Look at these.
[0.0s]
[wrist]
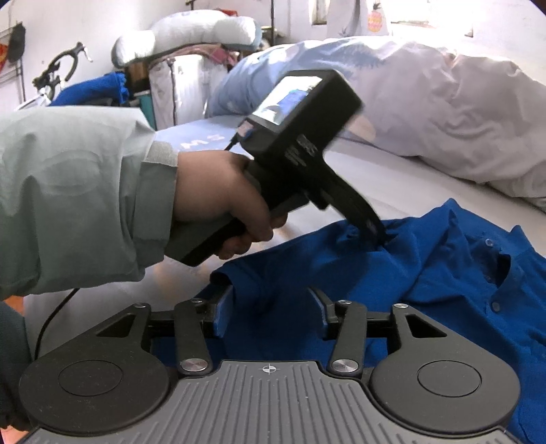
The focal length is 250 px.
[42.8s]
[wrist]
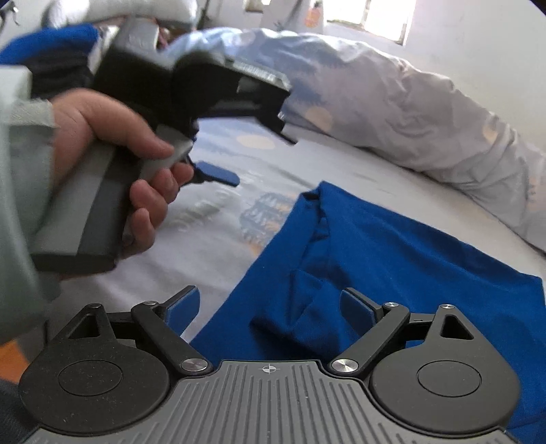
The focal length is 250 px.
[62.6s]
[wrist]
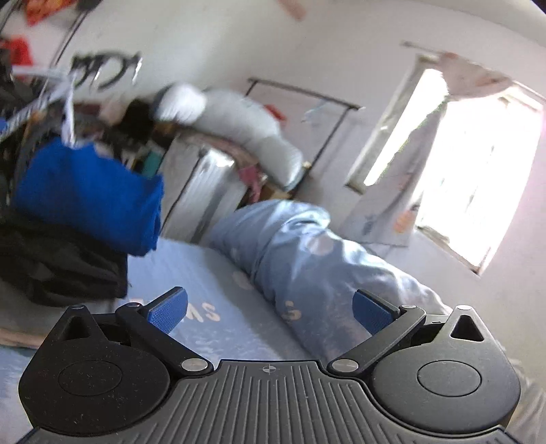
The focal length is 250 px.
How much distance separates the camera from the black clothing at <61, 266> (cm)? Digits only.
28.0
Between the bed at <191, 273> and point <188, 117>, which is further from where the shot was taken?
point <188, 117>
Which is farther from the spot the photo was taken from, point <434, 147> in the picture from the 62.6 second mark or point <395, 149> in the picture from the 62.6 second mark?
point <395, 149> in the picture from the 62.6 second mark
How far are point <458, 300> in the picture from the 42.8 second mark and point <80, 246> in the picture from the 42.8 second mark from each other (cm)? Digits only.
33.2
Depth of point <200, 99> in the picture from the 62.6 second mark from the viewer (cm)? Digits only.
109.9
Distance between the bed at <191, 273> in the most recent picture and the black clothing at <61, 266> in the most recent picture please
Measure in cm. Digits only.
47.6
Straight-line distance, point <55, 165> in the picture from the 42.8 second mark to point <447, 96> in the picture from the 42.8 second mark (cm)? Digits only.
84.8
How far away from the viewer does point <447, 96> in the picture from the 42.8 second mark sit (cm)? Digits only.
54.2
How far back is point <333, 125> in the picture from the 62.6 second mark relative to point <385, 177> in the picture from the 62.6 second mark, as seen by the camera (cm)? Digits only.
28.2
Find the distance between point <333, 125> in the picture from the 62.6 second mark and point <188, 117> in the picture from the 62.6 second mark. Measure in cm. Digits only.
94.0
